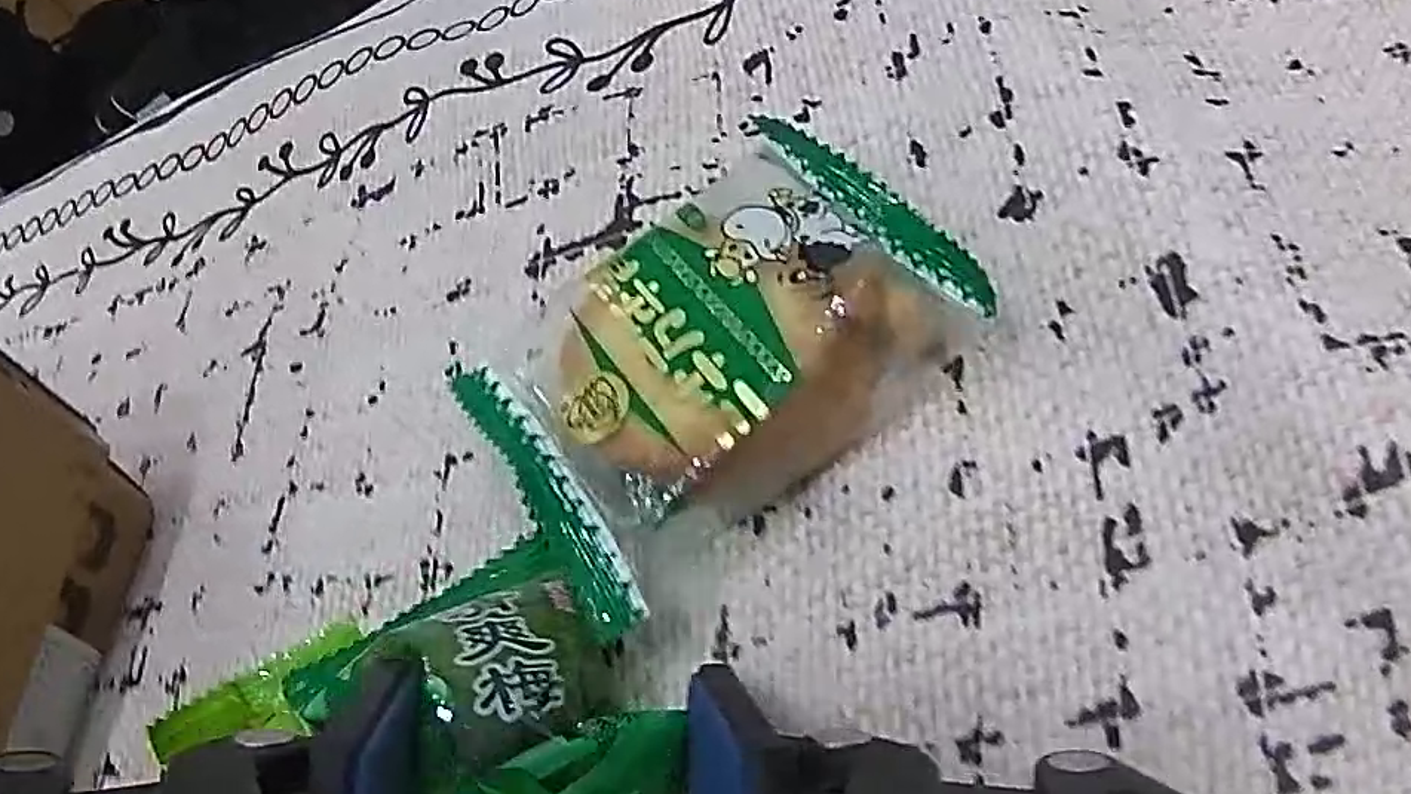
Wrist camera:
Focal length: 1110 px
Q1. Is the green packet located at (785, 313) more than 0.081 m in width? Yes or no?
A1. no

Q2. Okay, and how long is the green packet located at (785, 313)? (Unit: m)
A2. 0.077 m

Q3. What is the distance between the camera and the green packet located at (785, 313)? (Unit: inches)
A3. 6.4 in

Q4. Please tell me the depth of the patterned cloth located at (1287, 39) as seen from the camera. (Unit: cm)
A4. 15.6 cm

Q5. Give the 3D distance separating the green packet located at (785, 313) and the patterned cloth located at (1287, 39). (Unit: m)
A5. 0.108 m

